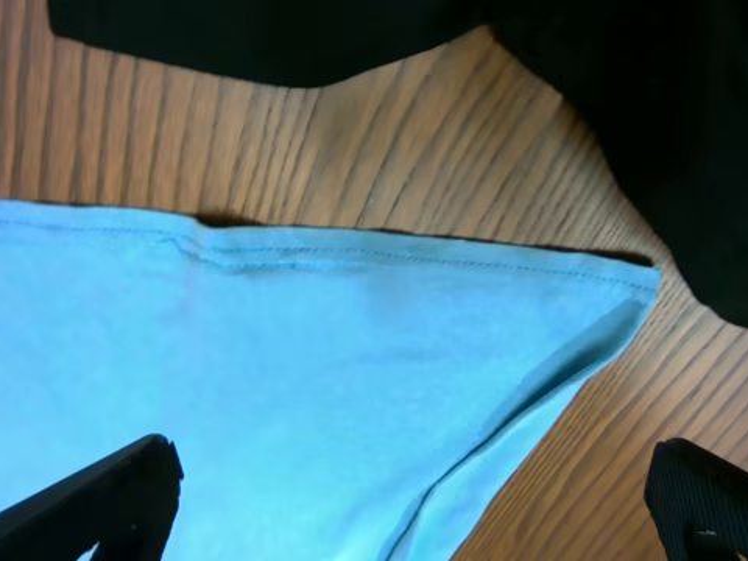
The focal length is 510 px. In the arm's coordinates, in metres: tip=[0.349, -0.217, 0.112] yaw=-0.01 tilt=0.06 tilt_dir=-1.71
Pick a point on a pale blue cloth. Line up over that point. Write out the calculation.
Pale blue cloth: at (357, 365)
Where the gripper would land: (417, 226)
Gap right in the image ~ -0.027 m
Gap up in the image ~ -0.067 m
Image right, in the arm's axes = (cos(yaw), sin(yaw)) = (cos(-0.01), sin(-0.01)) = (1.000, -0.010)
Image up, in the arm's axes = (-sin(yaw), cos(yaw)) = (0.010, 1.000)
Move = gap right * image right + gap up * image up = -0.027 * (1.000, -0.010) + (-0.067) * (0.010, 1.000) = (-0.028, -0.067) m
Target = tip + move = (0.349, -0.217) + (-0.028, -0.067) = (0.321, -0.284) m
Length of the move = sqrt((-0.028)**2 + (-0.067)**2) = 0.073 m
Lined up already (within 0.02 m)? 0.073 >= 0.02, so no
